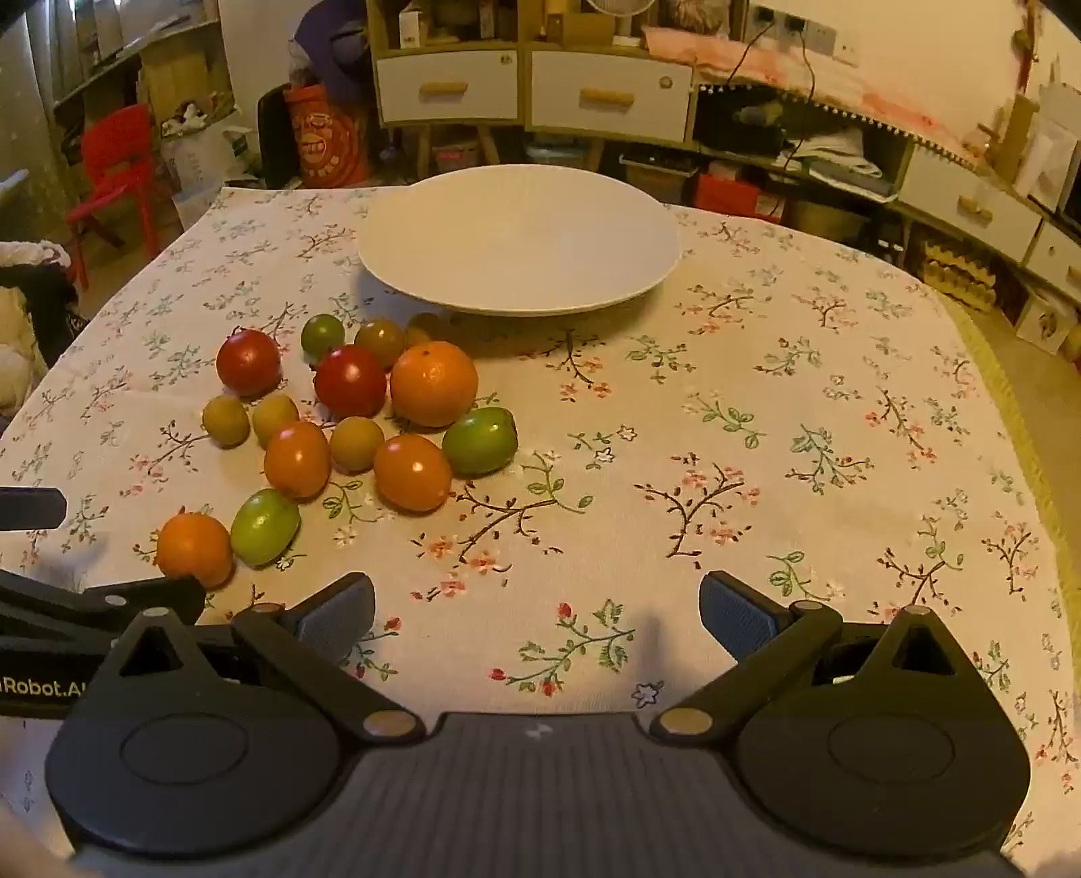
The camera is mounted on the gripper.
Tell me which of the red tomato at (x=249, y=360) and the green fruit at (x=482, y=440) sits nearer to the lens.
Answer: green fruit
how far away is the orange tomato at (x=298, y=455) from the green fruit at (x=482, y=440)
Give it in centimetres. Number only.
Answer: 8.3
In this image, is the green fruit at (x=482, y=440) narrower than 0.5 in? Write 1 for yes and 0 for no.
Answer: 0
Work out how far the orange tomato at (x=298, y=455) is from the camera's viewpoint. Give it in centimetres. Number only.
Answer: 20.5
